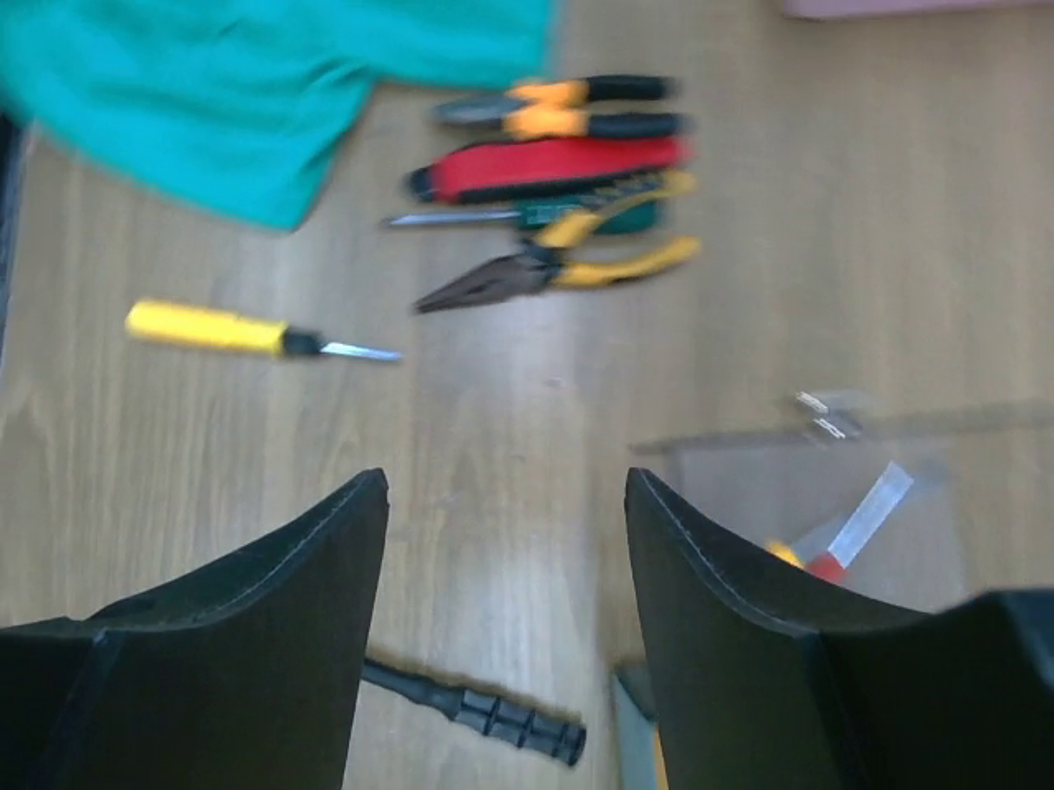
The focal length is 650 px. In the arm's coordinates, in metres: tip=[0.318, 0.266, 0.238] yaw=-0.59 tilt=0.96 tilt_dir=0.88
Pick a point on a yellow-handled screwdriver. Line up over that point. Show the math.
Yellow-handled screwdriver: at (162, 321)
Where the gripper would land: (467, 467)
Error right in the picture ≈ -0.160 m
Error up in the picture ≈ 0.078 m
Picture right, in the arm's axes = (cos(yaw), sin(yaw)) = (cos(-0.59), sin(-0.59)) = (0.831, -0.556)
Picture up, in the arm's axes = (-sin(yaw), cos(yaw)) = (0.556, 0.831)
Move = error right × picture right + error up × picture up = -0.160 × (0.831, -0.556) + 0.078 × (0.556, 0.831) = (-0.090, 0.154) m
Goal = tip + move = (0.318, 0.266) + (-0.090, 0.154) = (0.228, 0.420) m
Length of the move = √((-0.090)² + 0.154²) = 0.178 m
Lined up before moving (within 0.02 m)? 0.178 ≥ 0.02, so no
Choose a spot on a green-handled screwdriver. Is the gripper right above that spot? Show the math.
Green-handled screwdriver: at (532, 214)
Where the gripper would land: (467, 467)
Error right in the picture ≈ 0.036 m
Error up in the picture ≈ 0.137 m
Picture right, in the arm's axes = (cos(yaw), sin(yaw)) = (cos(-0.59), sin(-0.59)) = (0.831, -0.556)
Picture up, in the arm's axes = (-sin(yaw), cos(yaw)) = (0.556, 0.831)
Move = error right × picture right + error up × picture up = 0.036 × (0.831, -0.556) + 0.137 × (0.556, 0.831) = (0.106, 0.094) m
Goal = tip + move = (0.318, 0.266) + (0.106, 0.094) = (0.424, 0.360) m
Length of the move = √(0.106² + 0.094²) = 0.142 m
Lined up (within 0.02 m)? 0.142 ≥ 0.02, so no
